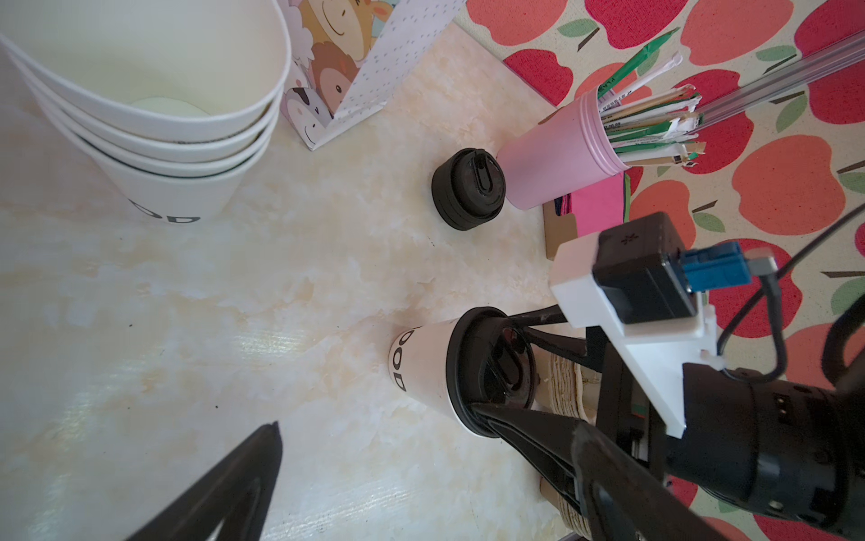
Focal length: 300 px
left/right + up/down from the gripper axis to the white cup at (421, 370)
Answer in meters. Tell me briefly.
Move 0.004 meters to the left and 0.095 meters down.

